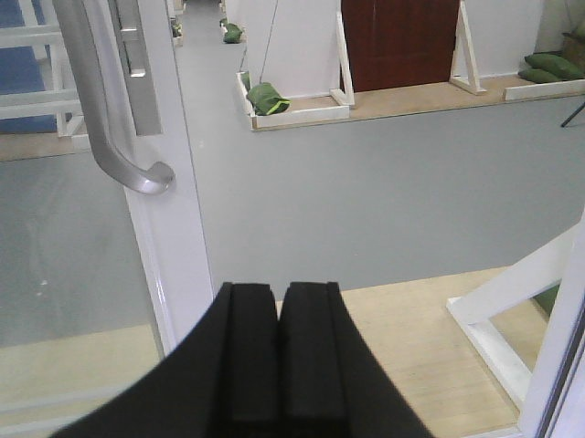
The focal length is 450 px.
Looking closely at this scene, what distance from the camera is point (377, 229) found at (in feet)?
5.711

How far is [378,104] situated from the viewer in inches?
118.87

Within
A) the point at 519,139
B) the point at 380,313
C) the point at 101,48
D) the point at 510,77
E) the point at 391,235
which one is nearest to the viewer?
the point at 101,48

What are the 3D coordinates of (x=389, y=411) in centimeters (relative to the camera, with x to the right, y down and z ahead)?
(1.8, 3.4, 7.3)

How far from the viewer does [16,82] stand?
1.524 feet

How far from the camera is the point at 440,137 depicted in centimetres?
249.3

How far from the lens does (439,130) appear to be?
8.447ft

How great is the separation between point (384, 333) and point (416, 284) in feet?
0.799

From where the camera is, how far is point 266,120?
8.962ft

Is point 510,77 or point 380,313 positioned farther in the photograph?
point 510,77

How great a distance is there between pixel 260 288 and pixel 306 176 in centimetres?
206.0

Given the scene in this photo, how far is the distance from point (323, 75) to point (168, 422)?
3269mm

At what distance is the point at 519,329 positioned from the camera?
1251 millimetres

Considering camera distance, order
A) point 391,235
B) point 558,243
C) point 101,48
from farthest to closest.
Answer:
point 391,235 > point 558,243 > point 101,48

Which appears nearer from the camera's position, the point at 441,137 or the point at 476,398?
the point at 476,398

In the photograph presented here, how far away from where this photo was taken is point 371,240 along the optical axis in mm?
1674

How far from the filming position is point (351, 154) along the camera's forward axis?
2.363 meters

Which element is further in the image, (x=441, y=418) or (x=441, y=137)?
(x=441, y=137)

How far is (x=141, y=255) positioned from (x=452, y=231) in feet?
4.651

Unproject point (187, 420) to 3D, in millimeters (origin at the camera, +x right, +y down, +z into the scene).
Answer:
(-14, 33, 67)

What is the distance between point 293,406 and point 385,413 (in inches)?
0.58

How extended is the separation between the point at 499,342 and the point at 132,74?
1.133m

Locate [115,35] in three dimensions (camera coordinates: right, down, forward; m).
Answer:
(-0.153, -0.153, 0.425)
